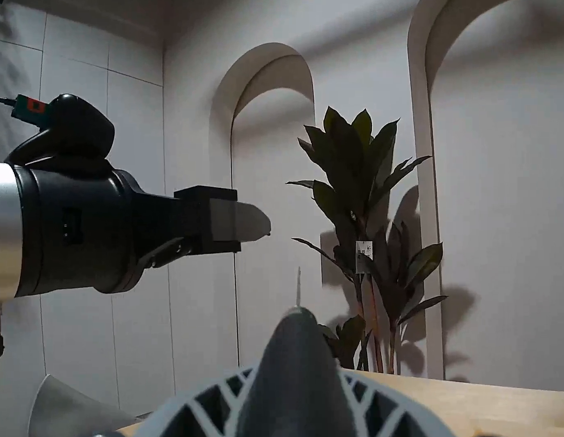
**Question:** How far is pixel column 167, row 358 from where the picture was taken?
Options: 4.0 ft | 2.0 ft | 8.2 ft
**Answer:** 8.2 ft

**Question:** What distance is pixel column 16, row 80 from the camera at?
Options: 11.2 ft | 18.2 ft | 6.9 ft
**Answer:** 6.9 ft

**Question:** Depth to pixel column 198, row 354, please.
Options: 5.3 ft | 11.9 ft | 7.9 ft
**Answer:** 7.9 ft

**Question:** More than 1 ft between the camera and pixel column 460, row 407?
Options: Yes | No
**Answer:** Yes

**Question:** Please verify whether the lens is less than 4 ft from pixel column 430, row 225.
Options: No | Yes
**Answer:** No

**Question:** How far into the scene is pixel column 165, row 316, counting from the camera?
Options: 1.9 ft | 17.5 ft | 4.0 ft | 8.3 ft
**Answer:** 8.3 ft

